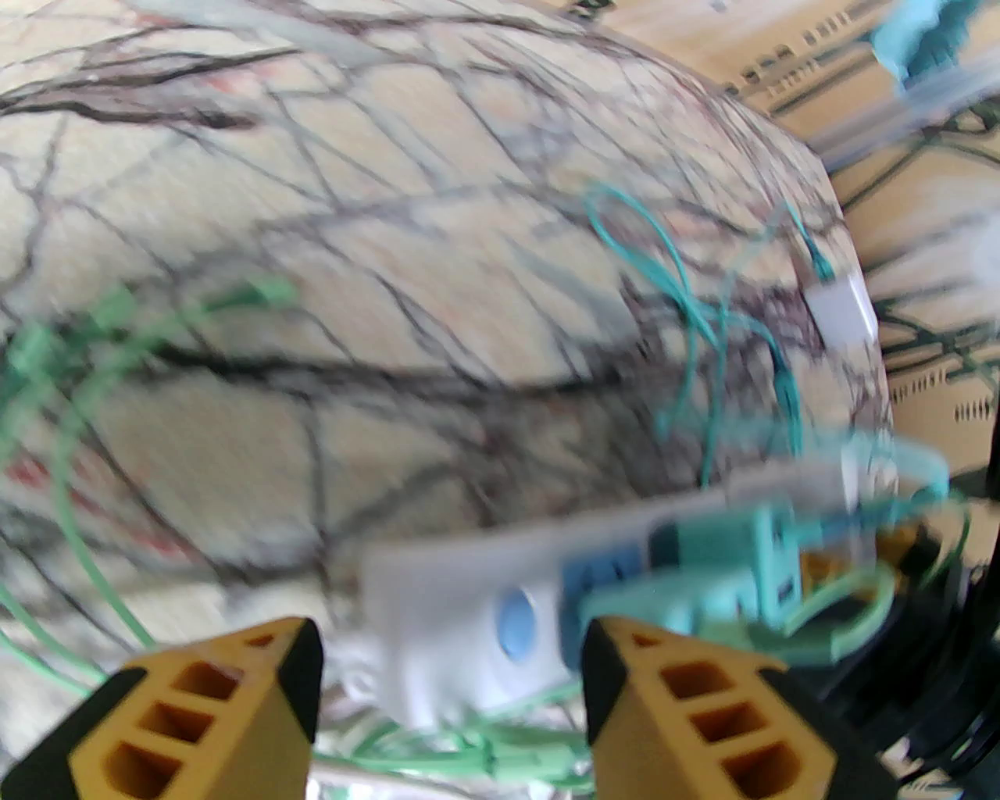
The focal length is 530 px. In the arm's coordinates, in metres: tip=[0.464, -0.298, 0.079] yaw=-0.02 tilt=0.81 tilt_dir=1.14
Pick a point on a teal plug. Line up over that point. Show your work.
Teal plug: pixel (727, 563)
Spot straight below the gripper: (365, 594)
Gap right in the picture ≈ 0.092 m
Gap up in the picture ≈ 0.003 m
Picture right, in the arm's axes = (cos(yaw), sin(yaw)) = (cos(-0.02), sin(-0.02)) = (1.000, -0.020)
Picture up, in the arm's axes = (-sin(yaw), cos(yaw)) = (0.020, 1.000)
Move = gap right × picture right + gap up × picture up = 0.092 × (1.000, -0.020) + 0.003 × (0.020, 1.000) = (0.092, 0.001) m
New position = tip + move = (0.464, -0.298) + (0.092, 0.001) = (0.556, -0.297) m
Length of the move = √(0.092² + 0.001²) = 0.092 m
Lined up before the move (within 0.02 m)? 0.092 ≥ 0.02, so no
